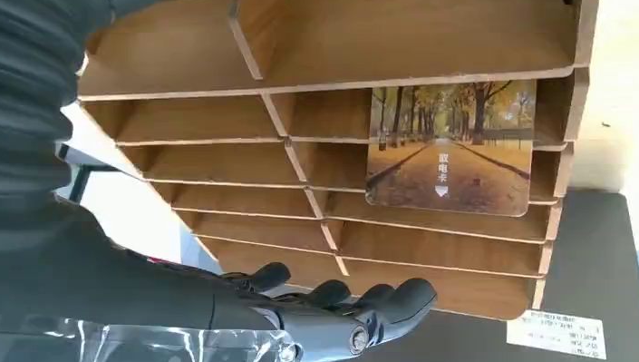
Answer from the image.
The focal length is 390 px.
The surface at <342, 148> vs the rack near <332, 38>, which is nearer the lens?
the rack near <332, 38>
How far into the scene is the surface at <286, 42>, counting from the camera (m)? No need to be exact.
approximately 0.14 metres
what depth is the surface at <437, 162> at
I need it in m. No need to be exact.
approximately 0.13 metres
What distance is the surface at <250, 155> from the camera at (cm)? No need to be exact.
approximately 20 centimetres
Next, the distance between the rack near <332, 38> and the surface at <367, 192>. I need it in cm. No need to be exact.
approximately 6 centimetres
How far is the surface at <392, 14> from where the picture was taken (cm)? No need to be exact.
approximately 13 centimetres
